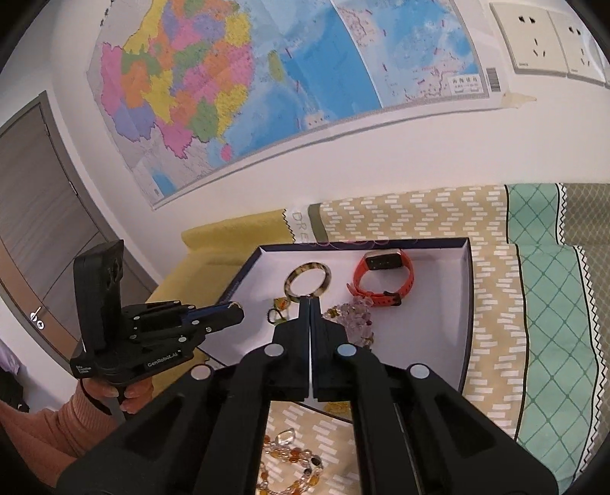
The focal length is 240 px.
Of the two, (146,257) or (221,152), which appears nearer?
(221,152)

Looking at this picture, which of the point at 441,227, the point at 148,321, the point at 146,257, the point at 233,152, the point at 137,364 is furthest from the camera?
the point at 146,257

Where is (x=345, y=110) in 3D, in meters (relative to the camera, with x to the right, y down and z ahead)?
(0.047, -0.167, 0.255)

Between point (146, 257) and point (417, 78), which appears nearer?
point (417, 78)

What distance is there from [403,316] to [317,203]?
0.233m

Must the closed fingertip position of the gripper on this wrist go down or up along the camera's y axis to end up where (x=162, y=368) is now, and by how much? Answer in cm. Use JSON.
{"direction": "down", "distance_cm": 5.7}

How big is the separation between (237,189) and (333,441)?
433mm

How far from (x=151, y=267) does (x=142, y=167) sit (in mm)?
993

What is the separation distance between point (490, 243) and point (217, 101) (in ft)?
1.423

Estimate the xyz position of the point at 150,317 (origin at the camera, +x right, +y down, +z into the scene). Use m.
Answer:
(-0.155, 0.072, 0.185)

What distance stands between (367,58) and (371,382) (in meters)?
0.290

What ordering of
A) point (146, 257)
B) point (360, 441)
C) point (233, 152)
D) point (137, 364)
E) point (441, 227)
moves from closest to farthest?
point (360, 441) → point (137, 364) → point (441, 227) → point (233, 152) → point (146, 257)

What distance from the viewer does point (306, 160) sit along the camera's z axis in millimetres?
332

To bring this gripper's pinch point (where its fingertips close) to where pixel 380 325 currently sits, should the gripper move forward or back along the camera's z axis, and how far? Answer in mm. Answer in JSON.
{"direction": "forward", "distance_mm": 78}

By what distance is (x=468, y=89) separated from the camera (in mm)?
167

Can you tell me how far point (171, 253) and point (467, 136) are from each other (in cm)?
104.7

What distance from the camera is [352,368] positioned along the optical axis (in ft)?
0.228

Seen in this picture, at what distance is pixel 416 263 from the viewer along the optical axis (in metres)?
0.237

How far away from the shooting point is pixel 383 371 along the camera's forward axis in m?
0.065

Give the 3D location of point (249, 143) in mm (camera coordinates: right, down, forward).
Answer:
(-95, -167, 350)

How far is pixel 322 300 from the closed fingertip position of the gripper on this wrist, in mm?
138

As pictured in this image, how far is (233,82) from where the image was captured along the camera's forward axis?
27.6cm

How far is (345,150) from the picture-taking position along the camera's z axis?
0.294 metres

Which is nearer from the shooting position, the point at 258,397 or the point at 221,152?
the point at 258,397

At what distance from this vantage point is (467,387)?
125 mm

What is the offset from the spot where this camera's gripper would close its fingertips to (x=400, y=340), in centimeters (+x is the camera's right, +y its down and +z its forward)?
(8.2, 4.9, 5.7)

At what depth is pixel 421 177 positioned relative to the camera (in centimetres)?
26.8
